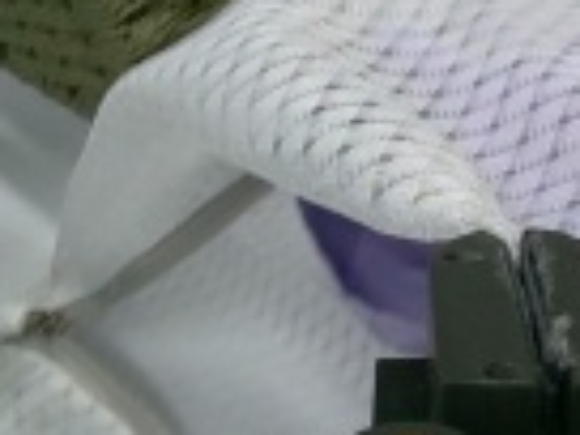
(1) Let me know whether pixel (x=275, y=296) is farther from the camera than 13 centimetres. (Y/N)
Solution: Y
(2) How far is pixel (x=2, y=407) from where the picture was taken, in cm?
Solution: 24.9 centimetres.
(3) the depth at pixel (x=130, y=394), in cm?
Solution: The camera is 24.0 centimetres from pixel (x=130, y=394).
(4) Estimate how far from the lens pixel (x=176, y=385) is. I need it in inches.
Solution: Roughly 9.3 inches from the viewpoint.
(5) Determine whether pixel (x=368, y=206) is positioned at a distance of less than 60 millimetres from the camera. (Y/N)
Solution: N
